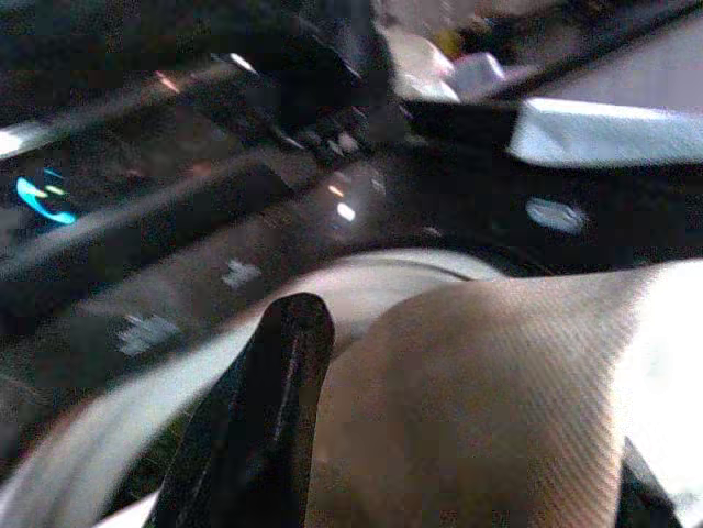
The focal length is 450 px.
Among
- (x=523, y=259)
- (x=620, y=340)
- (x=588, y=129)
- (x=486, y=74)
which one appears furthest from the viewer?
(x=486, y=74)

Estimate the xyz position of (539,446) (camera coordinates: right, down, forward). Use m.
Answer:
(0.026, 0.024, 0.062)

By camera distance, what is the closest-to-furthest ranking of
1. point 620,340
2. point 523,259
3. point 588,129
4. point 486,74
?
1. point 620,340
2. point 588,129
3. point 523,259
4. point 486,74

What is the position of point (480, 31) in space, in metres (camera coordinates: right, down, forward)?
(0.301, -0.582, 1.050)

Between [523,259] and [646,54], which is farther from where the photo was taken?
[646,54]

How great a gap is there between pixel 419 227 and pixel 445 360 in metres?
0.345

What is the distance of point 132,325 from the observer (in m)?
0.345

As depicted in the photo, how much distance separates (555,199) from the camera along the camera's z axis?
1.064 ft

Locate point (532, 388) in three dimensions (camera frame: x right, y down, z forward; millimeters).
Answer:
(27, 17, 66)

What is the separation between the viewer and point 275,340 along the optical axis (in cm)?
7.9

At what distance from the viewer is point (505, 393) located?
0.070 metres

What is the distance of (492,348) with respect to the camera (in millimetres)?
77

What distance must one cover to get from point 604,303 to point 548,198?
0.285 meters

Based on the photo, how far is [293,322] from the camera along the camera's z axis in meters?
0.083

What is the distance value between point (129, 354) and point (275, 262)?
0.452ft

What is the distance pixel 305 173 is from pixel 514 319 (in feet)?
1.113

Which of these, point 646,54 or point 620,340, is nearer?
point 620,340

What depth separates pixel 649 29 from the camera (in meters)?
0.908

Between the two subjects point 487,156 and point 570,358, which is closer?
point 570,358

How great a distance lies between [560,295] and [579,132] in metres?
0.262

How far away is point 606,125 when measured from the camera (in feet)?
0.900

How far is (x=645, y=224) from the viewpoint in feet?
0.883
